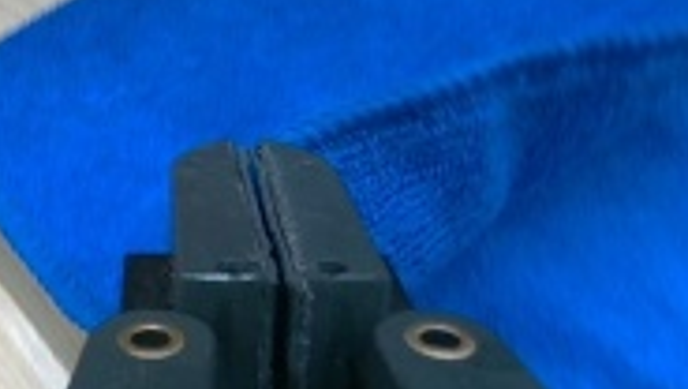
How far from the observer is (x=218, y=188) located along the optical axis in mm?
95

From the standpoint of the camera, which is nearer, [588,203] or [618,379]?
[618,379]

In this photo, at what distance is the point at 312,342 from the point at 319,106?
118 mm

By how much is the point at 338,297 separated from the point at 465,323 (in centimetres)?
1.1

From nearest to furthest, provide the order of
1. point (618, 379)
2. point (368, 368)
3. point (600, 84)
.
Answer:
point (368, 368)
point (618, 379)
point (600, 84)

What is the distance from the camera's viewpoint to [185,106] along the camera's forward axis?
0.606ft

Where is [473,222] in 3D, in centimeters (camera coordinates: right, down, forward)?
(2.5, 0.5, 17.3)

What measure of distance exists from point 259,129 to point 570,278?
2.81 inches

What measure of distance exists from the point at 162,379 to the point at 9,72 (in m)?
0.141

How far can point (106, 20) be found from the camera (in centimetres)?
19.4

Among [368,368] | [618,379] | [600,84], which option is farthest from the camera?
[600,84]

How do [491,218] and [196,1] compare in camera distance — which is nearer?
[491,218]

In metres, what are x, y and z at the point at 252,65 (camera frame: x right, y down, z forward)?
(-0.022, -0.031, 0.193)

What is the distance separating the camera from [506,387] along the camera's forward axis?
0.068 meters

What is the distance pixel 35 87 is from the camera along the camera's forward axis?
18.0 cm

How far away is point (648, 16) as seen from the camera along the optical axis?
0.217 meters

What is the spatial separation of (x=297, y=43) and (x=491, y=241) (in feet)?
0.213

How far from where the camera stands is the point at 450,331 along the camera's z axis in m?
0.076

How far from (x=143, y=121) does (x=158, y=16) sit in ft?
0.106

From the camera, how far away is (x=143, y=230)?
0.546 feet

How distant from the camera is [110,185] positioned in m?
0.170

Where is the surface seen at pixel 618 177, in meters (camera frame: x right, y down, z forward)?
(0.058, -0.004, 0.192)
